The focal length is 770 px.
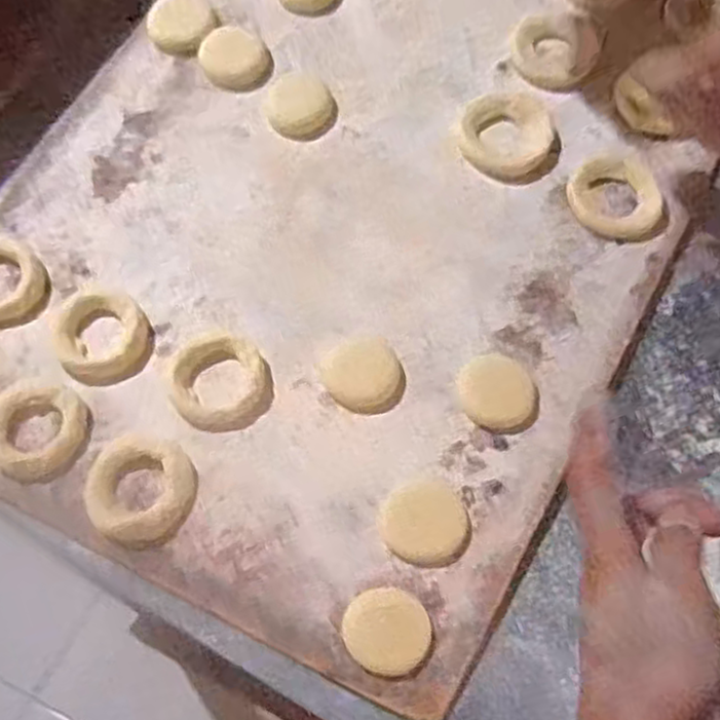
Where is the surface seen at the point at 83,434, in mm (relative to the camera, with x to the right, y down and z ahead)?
(-175, 50, 481)

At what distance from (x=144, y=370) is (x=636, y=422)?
320 mm

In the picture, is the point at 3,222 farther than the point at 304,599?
Yes

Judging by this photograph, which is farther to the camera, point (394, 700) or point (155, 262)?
point (155, 262)

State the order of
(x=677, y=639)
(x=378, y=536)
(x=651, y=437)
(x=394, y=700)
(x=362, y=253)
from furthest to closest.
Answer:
(x=362, y=253) → (x=651, y=437) → (x=378, y=536) → (x=394, y=700) → (x=677, y=639)

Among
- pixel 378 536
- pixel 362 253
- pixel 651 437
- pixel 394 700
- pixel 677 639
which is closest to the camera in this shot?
pixel 677 639

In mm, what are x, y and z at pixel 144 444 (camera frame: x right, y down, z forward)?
(-134, 55, 471)

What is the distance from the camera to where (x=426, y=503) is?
1.509 feet

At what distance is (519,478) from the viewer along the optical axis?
46.8 centimetres

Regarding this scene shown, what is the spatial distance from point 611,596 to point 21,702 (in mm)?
1359

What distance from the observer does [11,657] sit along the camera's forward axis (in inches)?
53.77

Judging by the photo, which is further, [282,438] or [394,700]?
[282,438]

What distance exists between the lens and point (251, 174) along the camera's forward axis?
56.7cm

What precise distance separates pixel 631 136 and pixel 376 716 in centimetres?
44.2

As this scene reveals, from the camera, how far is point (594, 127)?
0.598m

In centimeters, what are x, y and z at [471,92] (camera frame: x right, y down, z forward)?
(8.1, -18.6, 60.6)

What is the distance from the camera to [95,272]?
53.9 centimetres

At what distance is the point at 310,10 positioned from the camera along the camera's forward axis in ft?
2.145

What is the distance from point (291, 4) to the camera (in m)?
0.652

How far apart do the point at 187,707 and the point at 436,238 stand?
1029mm

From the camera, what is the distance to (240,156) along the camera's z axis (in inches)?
22.63

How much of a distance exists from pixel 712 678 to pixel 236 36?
540 millimetres

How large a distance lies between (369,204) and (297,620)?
0.291m
